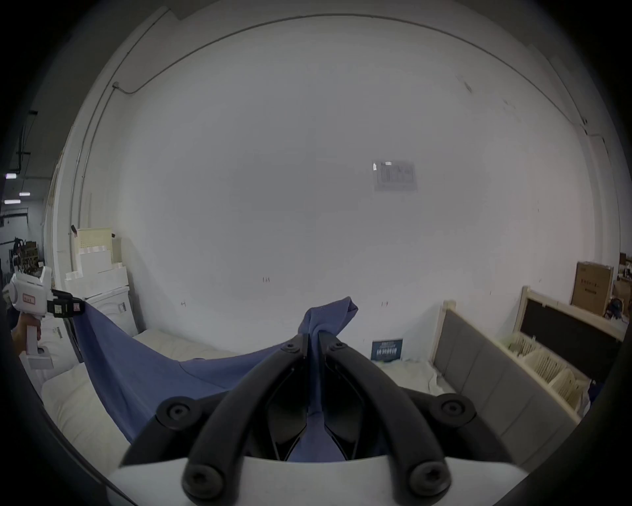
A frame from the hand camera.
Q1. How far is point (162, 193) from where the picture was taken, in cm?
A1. 98.4cm

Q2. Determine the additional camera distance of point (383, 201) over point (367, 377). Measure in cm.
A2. 78.7cm

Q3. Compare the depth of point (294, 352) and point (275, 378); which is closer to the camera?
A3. point (275, 378)

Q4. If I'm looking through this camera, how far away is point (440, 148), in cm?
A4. 77.2cm

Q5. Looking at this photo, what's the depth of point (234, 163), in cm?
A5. 91.0cm

